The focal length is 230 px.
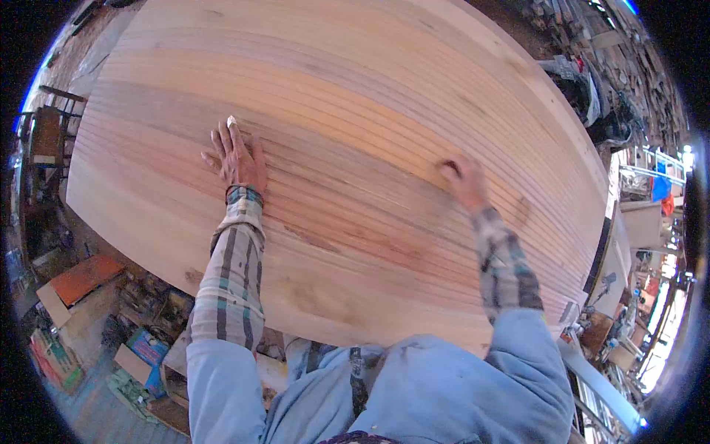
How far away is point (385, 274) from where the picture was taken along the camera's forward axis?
483 millimetres

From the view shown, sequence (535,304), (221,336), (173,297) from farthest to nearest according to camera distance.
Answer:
(173,297)
(535,304)
(221,336)

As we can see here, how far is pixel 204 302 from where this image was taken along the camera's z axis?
0.237 meters

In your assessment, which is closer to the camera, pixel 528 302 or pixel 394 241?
pixel 528 302

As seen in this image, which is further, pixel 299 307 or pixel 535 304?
pixel 299 307

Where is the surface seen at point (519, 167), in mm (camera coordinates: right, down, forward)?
(456, -155, 498)

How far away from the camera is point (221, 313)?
0.783 ft

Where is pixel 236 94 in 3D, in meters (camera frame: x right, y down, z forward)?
(-0.243, -0.263, 0.366)

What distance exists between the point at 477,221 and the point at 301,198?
34.5 cm

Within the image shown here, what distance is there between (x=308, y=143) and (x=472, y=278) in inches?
19.87

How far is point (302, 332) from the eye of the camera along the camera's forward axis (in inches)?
18.89

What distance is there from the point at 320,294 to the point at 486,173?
1.584ft

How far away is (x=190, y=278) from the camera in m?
0.403

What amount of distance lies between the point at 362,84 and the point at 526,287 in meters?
0.505

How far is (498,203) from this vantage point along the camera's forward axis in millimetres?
502

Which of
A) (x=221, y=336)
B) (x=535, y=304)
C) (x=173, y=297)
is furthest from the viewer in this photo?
(x=173, y=297)

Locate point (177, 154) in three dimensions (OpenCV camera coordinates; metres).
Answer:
(-0.379, -0.146, 0.360)

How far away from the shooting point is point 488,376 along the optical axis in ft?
0.611

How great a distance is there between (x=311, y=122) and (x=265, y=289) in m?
0.362

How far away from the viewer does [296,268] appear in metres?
0.455

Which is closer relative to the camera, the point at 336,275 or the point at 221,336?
the point at 221,336

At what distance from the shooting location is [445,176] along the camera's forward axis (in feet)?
1.532

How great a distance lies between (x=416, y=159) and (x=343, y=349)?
45.5cm
